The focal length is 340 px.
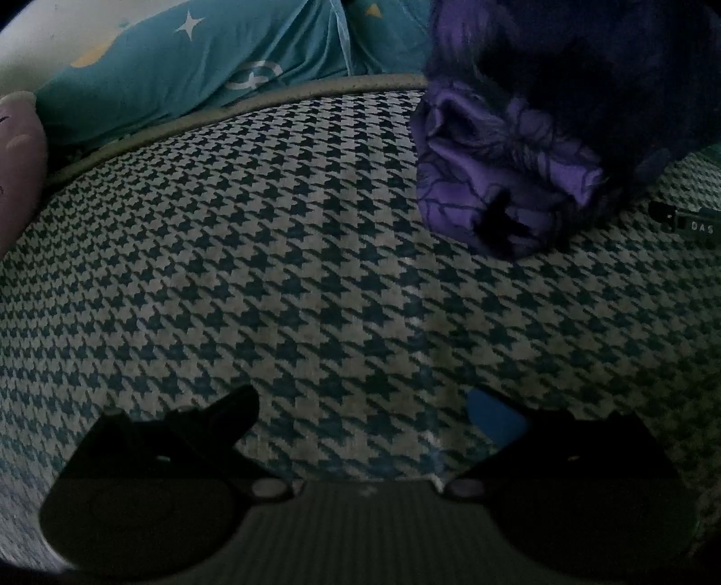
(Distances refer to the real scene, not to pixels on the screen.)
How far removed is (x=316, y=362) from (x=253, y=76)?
1.111 feet

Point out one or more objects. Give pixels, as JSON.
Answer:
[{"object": "purple garment", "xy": [505, 176]}, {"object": "lilac cushion", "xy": [18, 158]}]

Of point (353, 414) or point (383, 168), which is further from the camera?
point (383, 168)

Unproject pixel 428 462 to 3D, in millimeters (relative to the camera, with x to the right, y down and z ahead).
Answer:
(28, 70, 141)

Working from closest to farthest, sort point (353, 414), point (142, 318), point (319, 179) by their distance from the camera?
1. point (353, 414)
2. point (142, 318)
3. point (319, 179)

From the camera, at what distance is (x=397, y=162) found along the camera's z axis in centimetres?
25.3

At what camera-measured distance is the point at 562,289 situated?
0.620 feet

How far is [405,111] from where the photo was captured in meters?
0.301

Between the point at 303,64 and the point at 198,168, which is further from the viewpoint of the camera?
the point at 303,64

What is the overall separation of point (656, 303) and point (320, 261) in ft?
0.794

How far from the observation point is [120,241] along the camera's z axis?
22.7 cm

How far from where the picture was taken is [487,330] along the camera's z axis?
0.577 feet

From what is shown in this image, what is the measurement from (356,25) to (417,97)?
0.373 feet

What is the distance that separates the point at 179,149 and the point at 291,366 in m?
0.290

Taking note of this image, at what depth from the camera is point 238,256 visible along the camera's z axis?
0.684 feet

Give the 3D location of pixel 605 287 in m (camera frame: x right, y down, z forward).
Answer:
(0.163, -0.015, 0.189)

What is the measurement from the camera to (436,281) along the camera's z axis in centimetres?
19.3

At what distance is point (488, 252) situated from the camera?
0.202 meters
